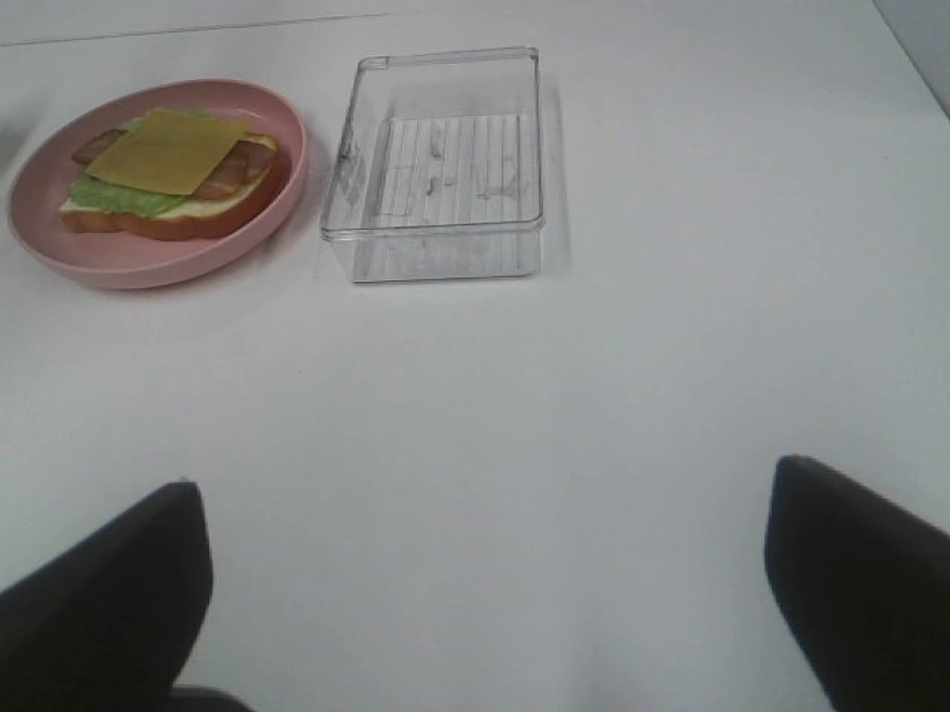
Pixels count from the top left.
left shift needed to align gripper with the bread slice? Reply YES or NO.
YES
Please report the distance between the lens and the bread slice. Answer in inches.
approx. 19.1 inches
